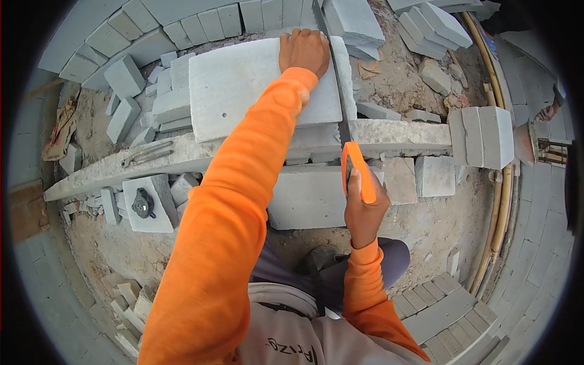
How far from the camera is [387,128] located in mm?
471

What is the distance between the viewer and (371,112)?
618mm

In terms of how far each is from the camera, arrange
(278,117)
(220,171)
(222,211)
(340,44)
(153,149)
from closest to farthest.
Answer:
1. (222,211)
2. (220,171)
3. (278,117)
4. (340,44)
5. (153,149)

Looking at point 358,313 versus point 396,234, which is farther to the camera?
point 396,234

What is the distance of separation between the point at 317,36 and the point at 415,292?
1285mm

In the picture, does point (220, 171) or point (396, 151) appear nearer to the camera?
point (220, 171)

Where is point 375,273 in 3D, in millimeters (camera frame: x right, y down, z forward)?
(157, 167, 313)

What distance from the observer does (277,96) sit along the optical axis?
9.48 inches

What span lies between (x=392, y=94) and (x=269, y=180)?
799mm

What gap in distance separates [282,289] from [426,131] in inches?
25.84

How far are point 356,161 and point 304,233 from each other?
0.48 meters

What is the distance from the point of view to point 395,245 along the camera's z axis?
1.477ft

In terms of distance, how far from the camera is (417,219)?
2.534ft

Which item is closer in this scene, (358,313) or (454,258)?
(358,313)

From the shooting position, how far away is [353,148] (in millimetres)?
320

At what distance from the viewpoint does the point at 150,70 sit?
571 millimetres

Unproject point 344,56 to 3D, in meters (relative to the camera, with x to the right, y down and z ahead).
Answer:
(0.103, -0.272, 0.309)

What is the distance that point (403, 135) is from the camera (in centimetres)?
48.0

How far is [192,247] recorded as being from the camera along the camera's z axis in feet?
0.43

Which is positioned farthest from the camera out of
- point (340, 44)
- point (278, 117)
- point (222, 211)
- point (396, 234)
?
point (396, 234)

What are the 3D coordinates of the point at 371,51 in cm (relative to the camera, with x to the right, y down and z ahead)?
(30.8, -54.3, 55.7)

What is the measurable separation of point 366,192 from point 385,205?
0.127 feet

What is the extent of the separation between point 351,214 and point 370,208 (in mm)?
33
